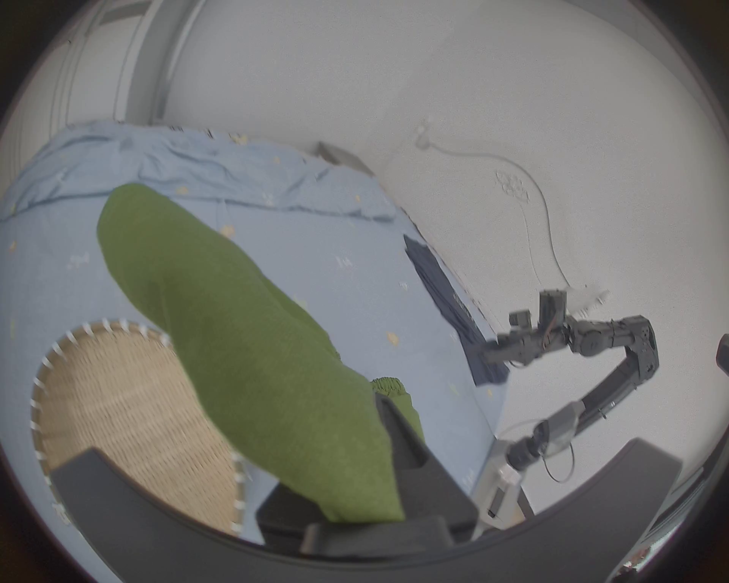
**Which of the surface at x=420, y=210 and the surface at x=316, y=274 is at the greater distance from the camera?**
The surface at x=420, y=210 is the farther one.

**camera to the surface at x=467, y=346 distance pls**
Roughly 25.8 in from the viewpoint.

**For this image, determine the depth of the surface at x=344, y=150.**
Maybe 57.8 in.

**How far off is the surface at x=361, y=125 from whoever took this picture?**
Roughly 52.4 in from the viewpoint.

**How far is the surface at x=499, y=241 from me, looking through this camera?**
Roughly 34.4 in from the viewpoint.

